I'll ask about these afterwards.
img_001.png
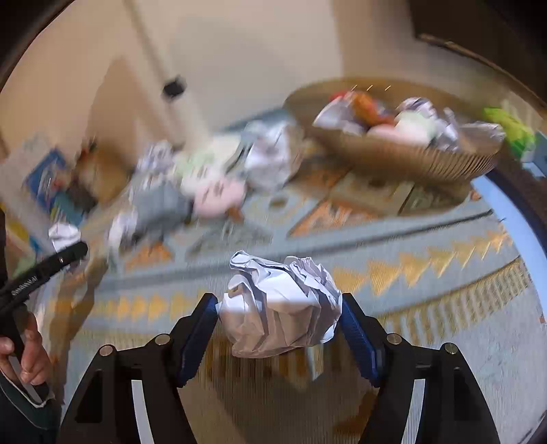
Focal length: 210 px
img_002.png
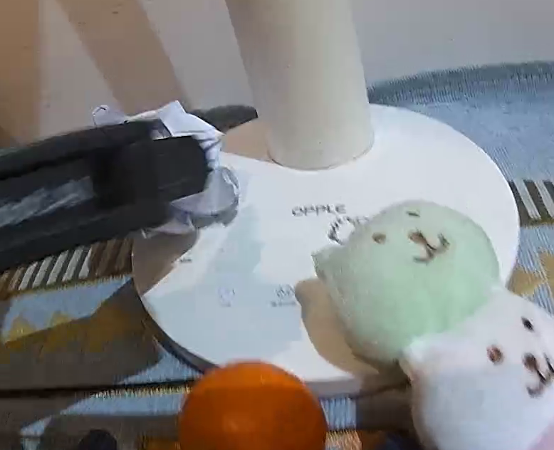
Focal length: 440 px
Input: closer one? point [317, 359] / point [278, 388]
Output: point [278, 388]
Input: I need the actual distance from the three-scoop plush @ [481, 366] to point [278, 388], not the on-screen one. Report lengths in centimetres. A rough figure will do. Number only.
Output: 5
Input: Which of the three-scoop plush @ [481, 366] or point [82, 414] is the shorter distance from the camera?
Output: three-scoop plush @ [481, 366]
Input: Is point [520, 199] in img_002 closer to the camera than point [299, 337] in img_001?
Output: No.
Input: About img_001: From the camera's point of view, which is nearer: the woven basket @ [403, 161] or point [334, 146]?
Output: woven basket @ [403, 161]
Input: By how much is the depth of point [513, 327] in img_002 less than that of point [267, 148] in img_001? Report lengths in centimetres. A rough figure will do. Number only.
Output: 10
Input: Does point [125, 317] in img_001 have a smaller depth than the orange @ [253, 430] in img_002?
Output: No.
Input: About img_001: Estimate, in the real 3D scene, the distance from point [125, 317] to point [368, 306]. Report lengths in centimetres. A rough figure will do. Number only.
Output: 21
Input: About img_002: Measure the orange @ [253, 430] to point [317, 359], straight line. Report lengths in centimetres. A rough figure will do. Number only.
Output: 4
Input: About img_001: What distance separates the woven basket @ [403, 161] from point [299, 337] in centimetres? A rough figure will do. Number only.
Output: 13
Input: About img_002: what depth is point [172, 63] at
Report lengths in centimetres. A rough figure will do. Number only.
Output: 23
